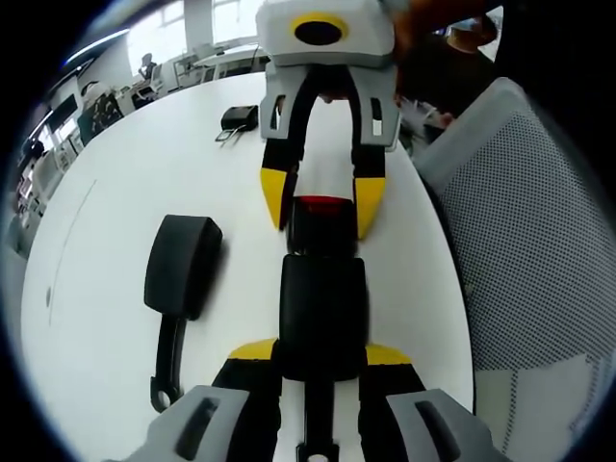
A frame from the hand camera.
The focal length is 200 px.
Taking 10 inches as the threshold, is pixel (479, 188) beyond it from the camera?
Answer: nope
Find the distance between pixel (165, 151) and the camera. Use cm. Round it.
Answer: 22 centimetres
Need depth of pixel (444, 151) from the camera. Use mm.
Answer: 196 millimetres
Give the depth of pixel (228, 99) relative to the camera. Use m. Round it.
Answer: 0.31 metres
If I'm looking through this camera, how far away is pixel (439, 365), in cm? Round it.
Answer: 12 centimetres
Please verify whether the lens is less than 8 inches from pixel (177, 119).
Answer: nope
